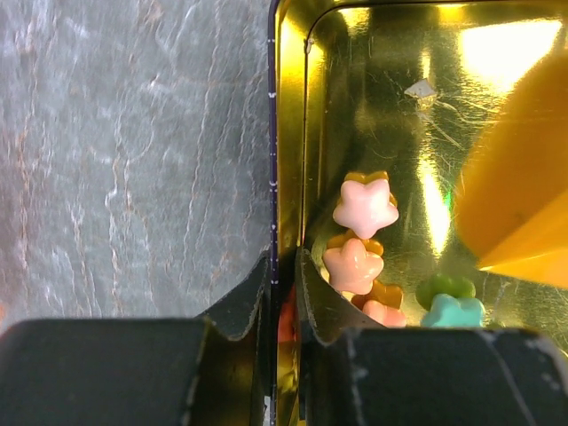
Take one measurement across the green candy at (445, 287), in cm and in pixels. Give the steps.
True size: about 2.3 cm
Endpoints: (415, 296), (469, 281)
Apparent size = sqrt((469 - 415)^2 + (296 - 281)^2) = 56 px
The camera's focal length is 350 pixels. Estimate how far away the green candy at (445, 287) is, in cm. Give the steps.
Distance = focal length * true size / apparent size = 350 * 2.3 / 56 = 14.4 cm
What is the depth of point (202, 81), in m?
0.143
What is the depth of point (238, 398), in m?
0.061
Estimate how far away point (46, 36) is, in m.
0.152
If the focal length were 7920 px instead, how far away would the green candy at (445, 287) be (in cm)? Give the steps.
Distance = focal length * true size / apparent size = 7920 * 2.3 / 56 = 325.3 cm
